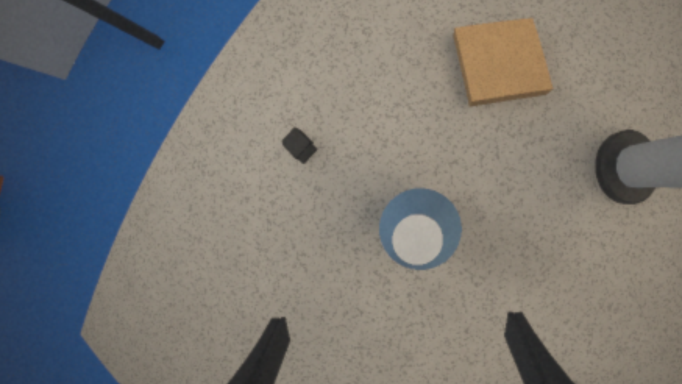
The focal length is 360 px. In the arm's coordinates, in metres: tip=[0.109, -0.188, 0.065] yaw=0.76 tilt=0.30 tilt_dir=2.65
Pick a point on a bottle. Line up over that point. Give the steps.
Bottle: pixel (420, 230)
Going straight down, the gripper lands at: (413, 263)
Error right in the image ≈ 0.006 m
Error up in the image ≈ 0.028 m
Image right, in the arm's axes = (cos(yaw), sin(yaw)) = (cos(0.76), sin(0.76)) = (0.725, 0.689)
Image up, in the arm's axes = (-sin(yaw), cos(yaw)) = (-0.689, 0.725)
Move = error right * image right + error up * image up = 0.006 * (0.725, 0.689) + 0.028 * (-0.689, 0.725) = (-0.015, 0.024) m
New position = tip + move = (0.109, -0.188) + (-0.015, 0.024) = (0.094, -0.164) m
Distance to move = sqrt((-0.015)^2 + 0.024^2) = 0.028 m
Lined up already (within 0.02 m)? 0.028 >= 0.02, so no
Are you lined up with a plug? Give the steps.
Plug: pixel (298, 145)
Going straight down, the gripper lands at: (413, 263)
Error right in the image ≈ -0.139 m
Error up in the image ≈ 0.109 m
Image right, in the arm's axes = (cos(yaw), sin(yaw)) = (cos(0.76), sin(0.76)) = (0.725, 0.689)
Image up, in the arm's axes = (-sin(yaw), cos(yaw)) = (-0.689, 0.725)
Move = error right * image right + error up * image up = -0.139 * (0.725, 0.689) + 0.109 * (-0.689, 0.725) = (-0.176, -0.017) m
New position = tip + move = (0.109, -0.188) + (-0.176, -0.017) = (-0.067, -0.205) m
Distance to move = sqrt((-0.176)^2 + (-0.017)^2) = 0.177 m
Lined up (within 0.02 m)? 0.177 >= 0.02, so no
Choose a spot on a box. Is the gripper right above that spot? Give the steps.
Box: pixel (501, 61)
Going straight down, the gripper lands at: (413, 263)
Error right in the image ≈ 0.100 m
Error up in the image ≈ 0.194 m
Image right, in the arm's axes = (cos(yaw), sin(yaw)) = (cos(0.76), sin(0.76)) = (0.725, 0.689)
Image up, in the arm's axes = (-sin(yaw), cos(yaw)) = (-0.689, 0.725)
Move = error right * image right + error up * image up = 0.100 * (0.725, 0.689) + 0.194 * (-0.689, 0.725) = (-0.061, 0.210) m
New position = tip + move = (0.109, -0.188) + (-0.061, 0.210) = (0.048, 0.022) m
Distance to move = sqrt((-0.061)^2 + 0.210^2) = 0.219 m
Lined up (within 0.02 m)? 0.219 >= 0.02, so no
